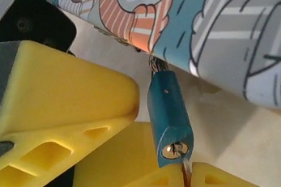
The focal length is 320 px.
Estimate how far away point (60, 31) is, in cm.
18.0
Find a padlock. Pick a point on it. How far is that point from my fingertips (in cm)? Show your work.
Where the fingertips would meet: pixel (184, 181), depth: about 9.3 cm
Padlock: pixel (168, 109), depth: about 10.7 cm
Ahead = object depth - fingertip depth = 10.7 - 9.3 = 1.4 cm
Right of the fingertips: about -0.5 cm
Down from the fingertips: about -1.9 cm
Straight-line distance = sqrt(ahead^2 + right^2 + down^2) = sqrt(1.4^2 + (-0.5)^2 + (-1.9)^2) = 2.4 cm
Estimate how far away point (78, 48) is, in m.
0.319
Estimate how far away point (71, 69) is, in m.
0.096
